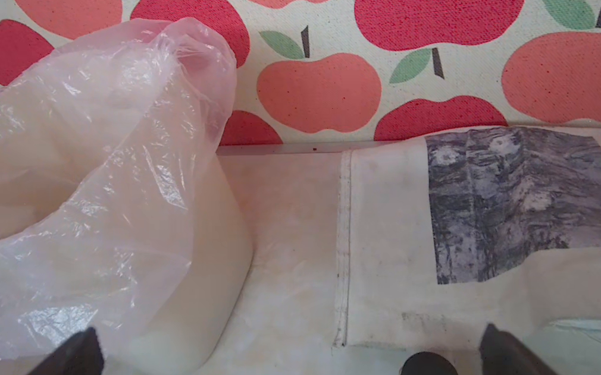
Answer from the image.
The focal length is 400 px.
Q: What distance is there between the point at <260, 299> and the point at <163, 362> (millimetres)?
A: Looks like 120 millimetres.
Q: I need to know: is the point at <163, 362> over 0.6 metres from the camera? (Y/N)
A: N
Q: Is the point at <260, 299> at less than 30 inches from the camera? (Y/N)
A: Y
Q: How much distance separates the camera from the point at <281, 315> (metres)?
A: I'd say 0.467 metres.
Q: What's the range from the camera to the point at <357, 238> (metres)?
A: Roughly 0.425 metres.
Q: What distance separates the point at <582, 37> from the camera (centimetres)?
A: 46.1 centimetres or so.
